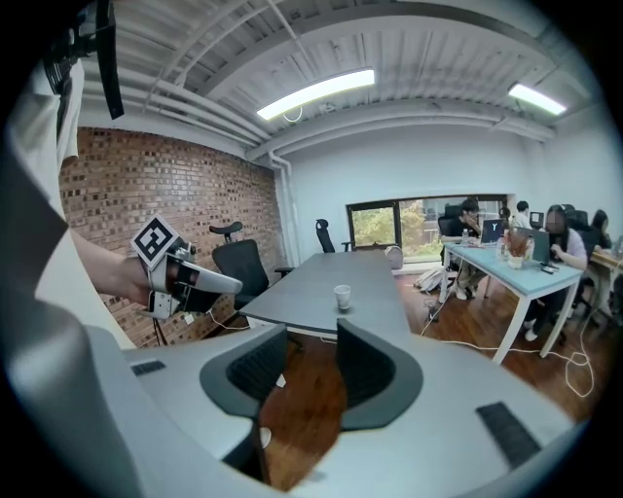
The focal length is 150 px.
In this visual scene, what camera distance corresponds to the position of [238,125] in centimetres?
148.5

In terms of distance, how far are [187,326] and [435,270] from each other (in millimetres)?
3269

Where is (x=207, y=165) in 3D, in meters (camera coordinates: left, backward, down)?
(1.292, -1.491, -1.033)

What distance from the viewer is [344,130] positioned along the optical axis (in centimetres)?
178.0

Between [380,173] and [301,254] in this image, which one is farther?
[301,254]

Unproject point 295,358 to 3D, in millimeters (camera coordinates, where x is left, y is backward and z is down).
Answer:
(136, -1156, 1017)

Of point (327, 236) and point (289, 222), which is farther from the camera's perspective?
point (289, 222)

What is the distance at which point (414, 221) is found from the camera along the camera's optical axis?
232.6 cm

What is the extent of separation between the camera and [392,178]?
85.61 inches

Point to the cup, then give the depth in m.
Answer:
(341, 298), 0.610 m

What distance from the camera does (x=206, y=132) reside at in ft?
4.475

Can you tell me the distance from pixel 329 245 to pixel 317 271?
1.063 meters

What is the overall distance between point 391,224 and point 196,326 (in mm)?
3306

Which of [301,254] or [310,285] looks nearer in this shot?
[310,285]

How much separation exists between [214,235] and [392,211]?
2863 mm

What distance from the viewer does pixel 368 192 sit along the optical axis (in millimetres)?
2360

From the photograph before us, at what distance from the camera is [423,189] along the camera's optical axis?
80.64 inches

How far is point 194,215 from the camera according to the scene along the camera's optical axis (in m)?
1.376
